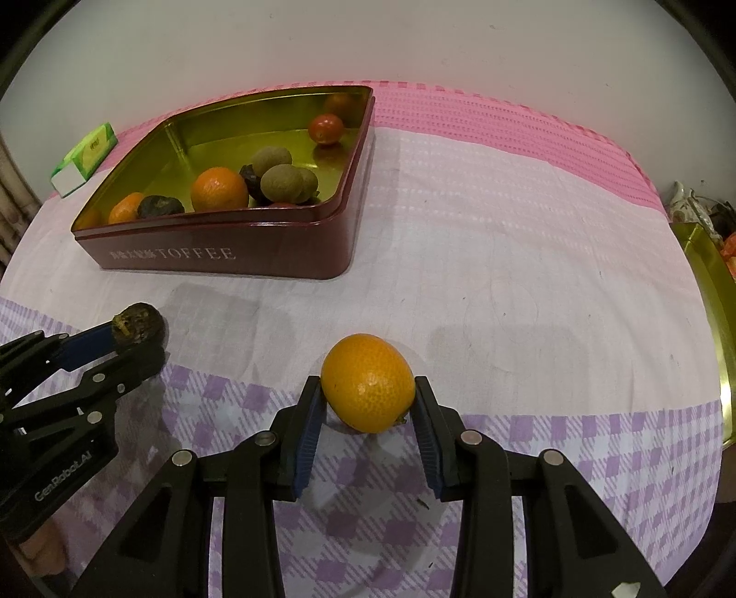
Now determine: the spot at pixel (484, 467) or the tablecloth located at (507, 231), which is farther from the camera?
the tablecloth located at (507, 231)
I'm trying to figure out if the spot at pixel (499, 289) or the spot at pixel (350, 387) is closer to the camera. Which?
the spot at pixel (350, 387)
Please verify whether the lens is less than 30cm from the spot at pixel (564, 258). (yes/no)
yes
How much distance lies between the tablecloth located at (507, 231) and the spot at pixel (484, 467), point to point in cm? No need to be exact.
16cm
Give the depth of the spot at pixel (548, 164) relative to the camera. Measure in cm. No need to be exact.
22cm
